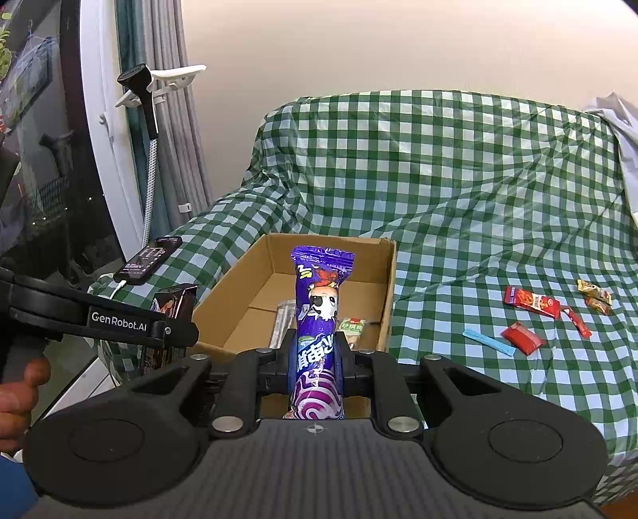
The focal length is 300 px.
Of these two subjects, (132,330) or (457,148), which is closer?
(132,330)

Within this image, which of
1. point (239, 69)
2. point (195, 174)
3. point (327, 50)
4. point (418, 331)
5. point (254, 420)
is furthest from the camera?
point (195, 174)

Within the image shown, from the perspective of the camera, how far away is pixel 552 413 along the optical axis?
0.153ft

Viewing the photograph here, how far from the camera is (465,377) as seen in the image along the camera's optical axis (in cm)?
7.5

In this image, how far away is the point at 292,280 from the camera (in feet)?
2.154

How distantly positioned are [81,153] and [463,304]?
4.804 feet

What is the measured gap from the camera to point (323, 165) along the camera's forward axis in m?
0.835

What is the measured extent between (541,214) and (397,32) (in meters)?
0.701

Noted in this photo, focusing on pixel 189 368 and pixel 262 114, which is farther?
pixel 262 114

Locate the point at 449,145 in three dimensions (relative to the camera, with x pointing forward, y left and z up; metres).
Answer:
(0.709, -0.362, 0.330)

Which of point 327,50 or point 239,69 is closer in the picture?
point 327,50

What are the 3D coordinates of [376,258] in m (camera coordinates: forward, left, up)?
(0.593, -0.119, 0.017)

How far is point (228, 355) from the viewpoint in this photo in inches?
13.75

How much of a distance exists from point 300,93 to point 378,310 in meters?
0.794

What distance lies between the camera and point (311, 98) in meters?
0.813

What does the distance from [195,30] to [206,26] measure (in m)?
0.060

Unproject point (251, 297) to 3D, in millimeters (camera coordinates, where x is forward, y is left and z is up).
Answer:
(594, 134, -63)

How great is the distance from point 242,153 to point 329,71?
47.3cm

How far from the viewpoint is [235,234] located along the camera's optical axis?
25.44 inches

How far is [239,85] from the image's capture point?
3.143 ft

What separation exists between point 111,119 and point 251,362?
4.163ft

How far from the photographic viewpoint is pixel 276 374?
92 mm

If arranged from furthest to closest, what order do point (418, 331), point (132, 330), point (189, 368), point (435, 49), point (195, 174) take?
point (195, 174) → point (435, 49) → point (418, 331) → point (132, 330) → point (189, 368)
